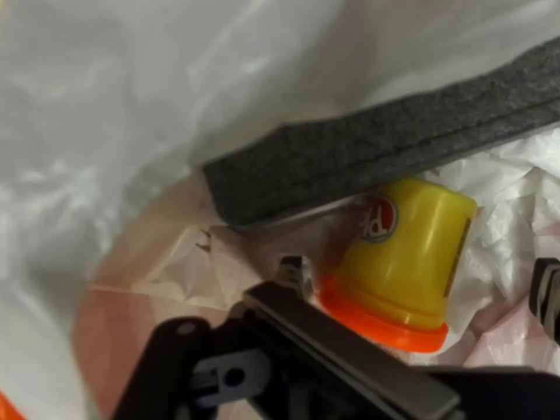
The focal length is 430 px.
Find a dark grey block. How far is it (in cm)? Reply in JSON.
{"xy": [319, 161], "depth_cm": 13.2}
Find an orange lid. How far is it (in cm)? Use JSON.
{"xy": [399, 337], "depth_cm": 14.9}
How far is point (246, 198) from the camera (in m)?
0.13
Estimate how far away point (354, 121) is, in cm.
13.3
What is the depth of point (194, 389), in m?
0.09
